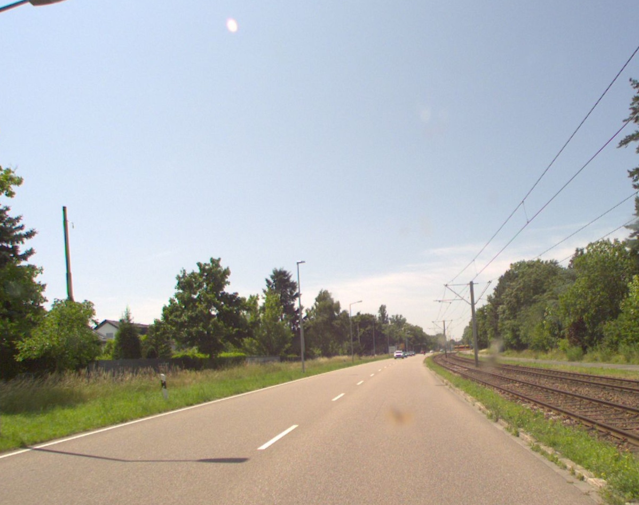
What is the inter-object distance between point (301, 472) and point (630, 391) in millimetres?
12938

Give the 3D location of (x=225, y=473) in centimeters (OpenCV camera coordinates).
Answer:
(-122, 284, 660)

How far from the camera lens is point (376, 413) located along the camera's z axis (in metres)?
12.9

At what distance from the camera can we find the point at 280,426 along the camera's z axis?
11.0 metres

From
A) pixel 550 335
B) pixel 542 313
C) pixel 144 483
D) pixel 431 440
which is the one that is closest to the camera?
pixel 144 483

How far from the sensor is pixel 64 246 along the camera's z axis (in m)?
32.0

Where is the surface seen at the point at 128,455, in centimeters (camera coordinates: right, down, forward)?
(-305, 324, 842)

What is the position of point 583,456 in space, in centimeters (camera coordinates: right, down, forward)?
(340, 254, 596)

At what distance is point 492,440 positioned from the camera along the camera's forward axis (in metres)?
8.29

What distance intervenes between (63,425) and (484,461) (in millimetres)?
9833

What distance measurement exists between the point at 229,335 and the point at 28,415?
31.3m

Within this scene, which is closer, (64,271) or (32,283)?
(32,283)

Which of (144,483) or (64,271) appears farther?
(64,271)

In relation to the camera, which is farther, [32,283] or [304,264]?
[304,264]

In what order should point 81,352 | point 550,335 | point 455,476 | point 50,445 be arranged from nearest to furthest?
point 455,476
point 50,445
point 81,352
point 550,335

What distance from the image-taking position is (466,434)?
29.9ft

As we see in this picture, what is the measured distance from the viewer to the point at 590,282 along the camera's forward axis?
45.9 metres

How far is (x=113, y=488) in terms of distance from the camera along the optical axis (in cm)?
610

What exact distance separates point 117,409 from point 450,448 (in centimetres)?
1119

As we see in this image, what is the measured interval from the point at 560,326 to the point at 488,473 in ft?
188

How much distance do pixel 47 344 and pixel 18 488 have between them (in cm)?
1905

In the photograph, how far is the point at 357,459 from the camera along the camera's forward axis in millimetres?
7100

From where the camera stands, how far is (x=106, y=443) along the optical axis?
977 cm
